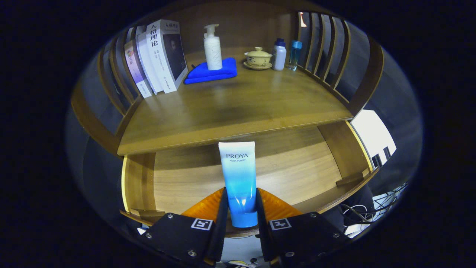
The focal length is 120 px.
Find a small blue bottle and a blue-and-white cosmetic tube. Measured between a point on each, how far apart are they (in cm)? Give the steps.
Small blue bottle: at (294, 54), depth ≈ 27.4 cm
Blue-and-white cosmetic tube: at (238, 175), depth ≈ 12.4 cm
Offset in the image plane ≈ 40.2 cm
Depth offset = 27.4 - 12.4 = 15.0 cm
Straight-line distance = √(offset in the image plane² + depth offset²) = √(40.2² + 15.0²) = 42.9 cm
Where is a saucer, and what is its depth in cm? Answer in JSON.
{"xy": [258, 67], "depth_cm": 28.8}
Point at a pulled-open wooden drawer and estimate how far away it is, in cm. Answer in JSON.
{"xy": [179, 179], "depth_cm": 24.7}
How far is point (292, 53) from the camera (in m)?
0.272
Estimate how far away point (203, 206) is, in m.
0.093
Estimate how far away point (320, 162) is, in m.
0.262
